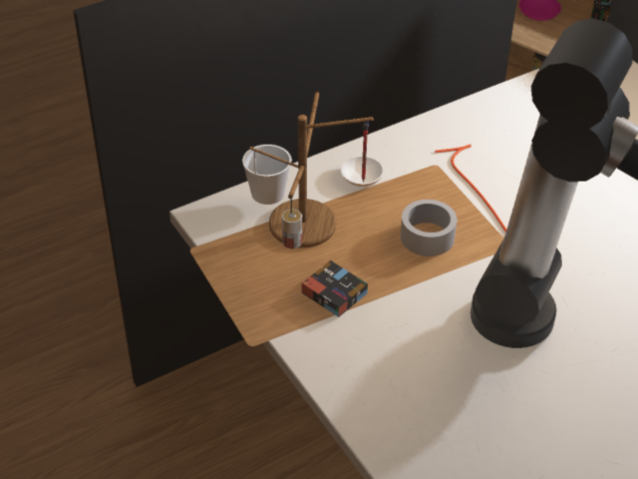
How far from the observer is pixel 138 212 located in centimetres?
257.2

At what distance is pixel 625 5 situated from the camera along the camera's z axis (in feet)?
8.074

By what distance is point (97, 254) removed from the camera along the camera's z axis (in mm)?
3283

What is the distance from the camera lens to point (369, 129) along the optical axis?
2.816 metres

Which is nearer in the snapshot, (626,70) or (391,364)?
(626,70)

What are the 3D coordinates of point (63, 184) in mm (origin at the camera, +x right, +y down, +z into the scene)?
(-768, -166, 3498)

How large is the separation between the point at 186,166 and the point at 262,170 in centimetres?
46.8

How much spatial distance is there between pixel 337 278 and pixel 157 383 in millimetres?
1099

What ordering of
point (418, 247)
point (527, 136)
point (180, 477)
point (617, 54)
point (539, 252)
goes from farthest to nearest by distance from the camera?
point (180, 477), point (527, 136), point (418, 247), point (539, 252), point (617, 54)

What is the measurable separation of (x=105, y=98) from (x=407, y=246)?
0.702 m

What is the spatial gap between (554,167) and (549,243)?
0.585ft

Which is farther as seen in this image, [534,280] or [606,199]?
[606,199]

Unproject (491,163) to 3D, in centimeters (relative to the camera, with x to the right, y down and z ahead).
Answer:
(33.5, -14.8, 225.6)

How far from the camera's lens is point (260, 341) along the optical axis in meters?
1.924

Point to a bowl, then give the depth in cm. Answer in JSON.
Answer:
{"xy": [354, 171], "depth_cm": 222.8}

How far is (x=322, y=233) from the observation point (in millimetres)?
2091

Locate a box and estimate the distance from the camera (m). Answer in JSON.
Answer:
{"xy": [334, 288], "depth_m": 1.976}

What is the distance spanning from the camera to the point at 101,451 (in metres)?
2.804

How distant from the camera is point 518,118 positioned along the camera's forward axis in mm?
2357
